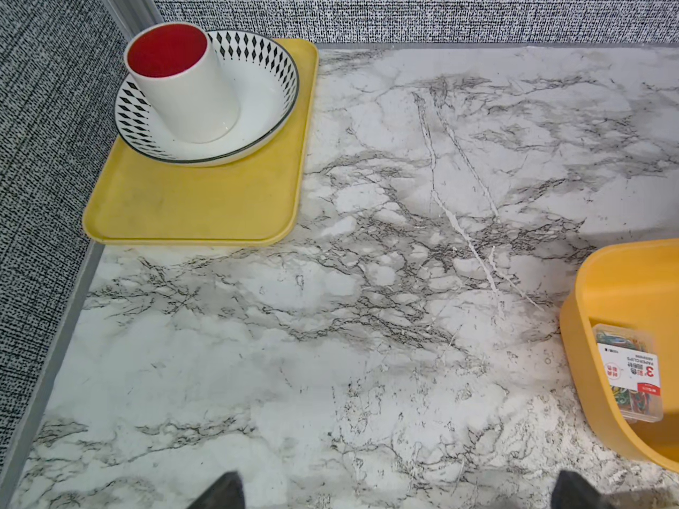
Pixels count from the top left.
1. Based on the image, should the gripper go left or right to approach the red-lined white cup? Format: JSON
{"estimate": "left"}
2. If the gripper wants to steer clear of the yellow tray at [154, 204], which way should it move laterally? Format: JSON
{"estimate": "right"}
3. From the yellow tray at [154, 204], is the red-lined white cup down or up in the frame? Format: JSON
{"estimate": "up"}
